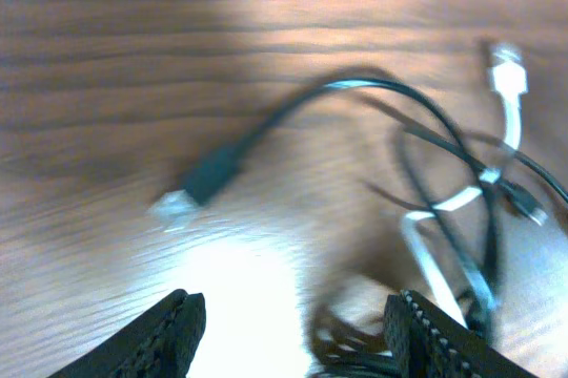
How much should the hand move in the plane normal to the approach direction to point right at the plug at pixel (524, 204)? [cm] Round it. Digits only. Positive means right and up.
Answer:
[+14, -3]
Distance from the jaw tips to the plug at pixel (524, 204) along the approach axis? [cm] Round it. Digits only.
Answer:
12
